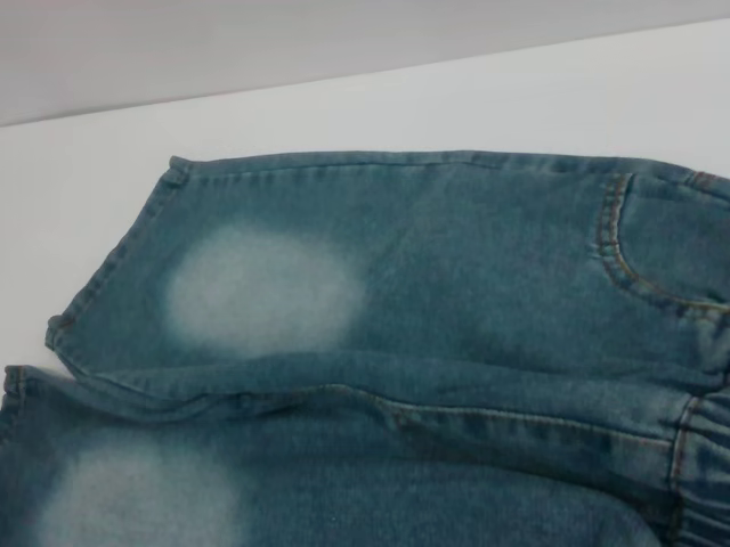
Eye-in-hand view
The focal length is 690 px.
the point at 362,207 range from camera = 453 millimeters
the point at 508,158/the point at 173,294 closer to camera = the point at 508,158
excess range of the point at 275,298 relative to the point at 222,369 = 64 millimeters
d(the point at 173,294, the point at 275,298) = 94 millimeters
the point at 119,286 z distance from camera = 530 millimeters
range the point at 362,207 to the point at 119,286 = 208 millimeters
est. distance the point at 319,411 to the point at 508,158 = 186 millimeters
